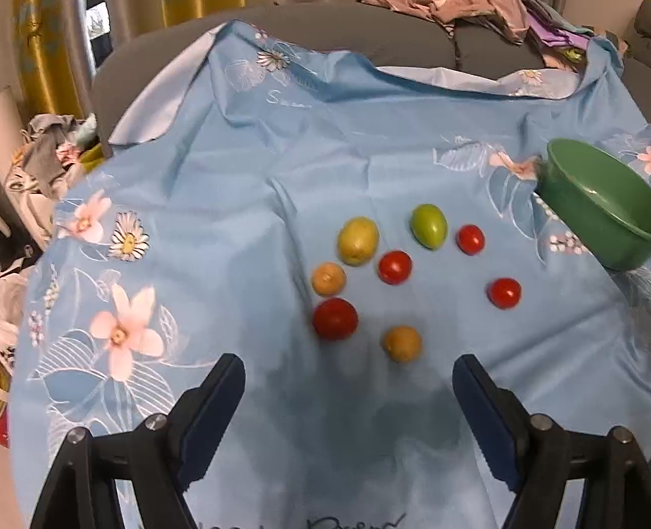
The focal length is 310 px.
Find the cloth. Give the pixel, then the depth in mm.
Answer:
[250, 157], 387 mm

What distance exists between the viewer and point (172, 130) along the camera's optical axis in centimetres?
44.8

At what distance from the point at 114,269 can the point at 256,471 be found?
227 millimetres

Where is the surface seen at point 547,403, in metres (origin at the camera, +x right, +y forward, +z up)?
(0.149, 0.156, -0.094)

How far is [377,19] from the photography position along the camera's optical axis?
1.600ft

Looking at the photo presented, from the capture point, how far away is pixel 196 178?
1.065 ft

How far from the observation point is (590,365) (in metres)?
0.165

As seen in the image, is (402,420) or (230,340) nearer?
(402,420)

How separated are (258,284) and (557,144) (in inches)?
15.68

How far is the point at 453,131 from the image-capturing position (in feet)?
1.441

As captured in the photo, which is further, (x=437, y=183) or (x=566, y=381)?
(x=437, y=183)

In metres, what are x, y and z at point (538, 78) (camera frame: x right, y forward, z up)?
(0.470, 0.491, 0.434)

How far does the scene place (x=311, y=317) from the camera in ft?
0.718

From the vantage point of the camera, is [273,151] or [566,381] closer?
[566,381]

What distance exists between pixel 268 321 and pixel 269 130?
0.986ft

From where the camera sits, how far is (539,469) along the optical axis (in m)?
0.047

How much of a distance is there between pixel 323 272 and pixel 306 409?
0.339 ft

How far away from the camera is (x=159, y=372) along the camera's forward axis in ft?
0.664
